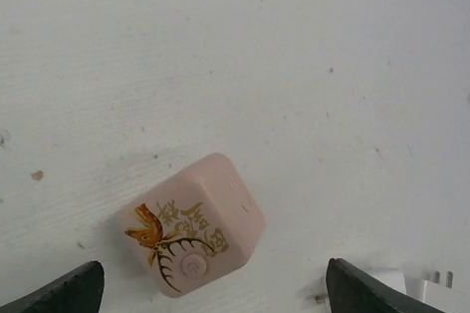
From fingertips to the beige cube, what's the distance? (in cm) About 4.5 centimetres from the beige cube.
